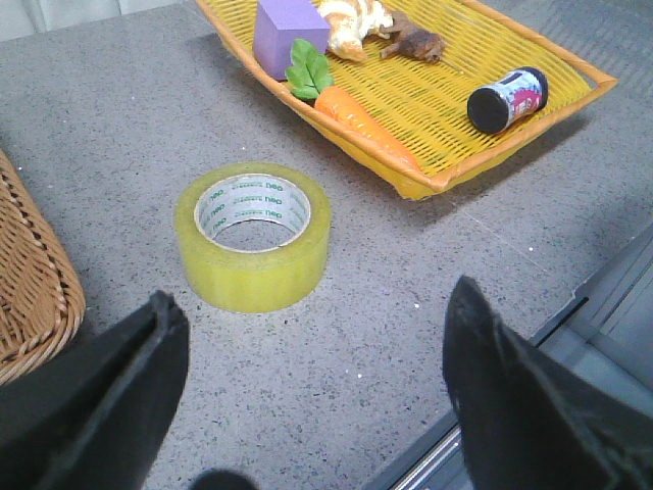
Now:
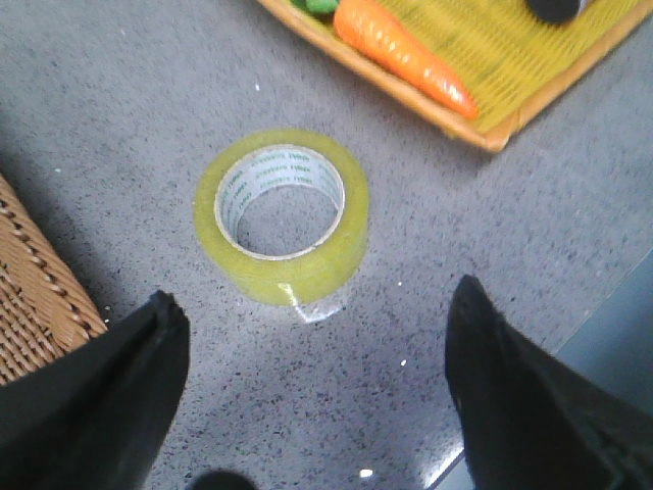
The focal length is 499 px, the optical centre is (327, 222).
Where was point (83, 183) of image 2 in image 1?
[70, 198]
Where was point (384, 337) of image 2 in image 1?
[331, 347]
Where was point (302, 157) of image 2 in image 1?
[277, 187]
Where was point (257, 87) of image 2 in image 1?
[243, 148]
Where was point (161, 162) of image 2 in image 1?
[147, 191]
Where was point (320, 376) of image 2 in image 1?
[266, 375]
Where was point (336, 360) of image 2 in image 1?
[283, 363]
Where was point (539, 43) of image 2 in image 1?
[477, 145]
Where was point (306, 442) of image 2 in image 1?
[243, 433]
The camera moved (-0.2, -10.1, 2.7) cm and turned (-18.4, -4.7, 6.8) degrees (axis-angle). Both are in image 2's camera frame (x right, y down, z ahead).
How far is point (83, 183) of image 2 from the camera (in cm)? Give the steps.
In image 1: (70, 198)
Lens distortion: small
Corrected for the turn = (70, 198) rotated by (18.4, 4.7, -6.8) degrees = (96, 64)
Parallax in y = 64 - 183 = -119 px
Pixels from centre = 64 - 222 = -158 px
Depth = (focal length · move down - pixels from centre · move ahead) / parallax = (499 · (-10.1) - (-158) · 2.7) / (-119) = (-5039.9 - (-426.6)) / (-119) = -4613.3 / (-119) = 38.8 cm
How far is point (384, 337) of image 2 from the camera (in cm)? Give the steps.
In image 1: (331, 347)
Lens distortion: small
Corrected for the turn = (331, 347) rotated by (18.4, 4.7, -6.8) degrees = (377, 181)
Parallax in y = 181 - 337 = -156 px
Pixels from centre = 181 - 222 = -41 px
Depth = (focal length · move down - pixels from centre · move ahead) / parallax = (499 · (-10.1) - (-41) · 2.7) / (-156) = (-5039.9 - (-110.7)) / (-156) = -4929.2 / (-156) = 31.6 cm
